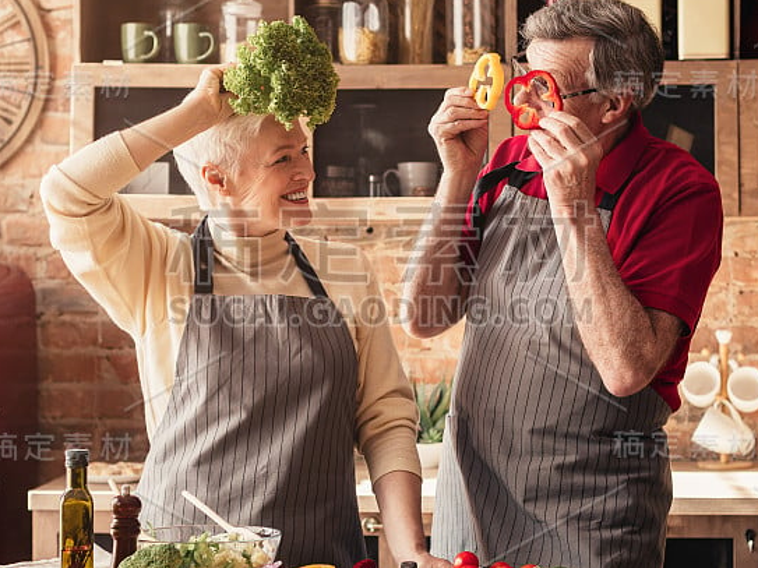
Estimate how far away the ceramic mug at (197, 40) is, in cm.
347.3
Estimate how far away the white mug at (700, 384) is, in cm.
363.3
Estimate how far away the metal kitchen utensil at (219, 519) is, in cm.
159.1
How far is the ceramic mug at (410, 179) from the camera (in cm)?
340.6
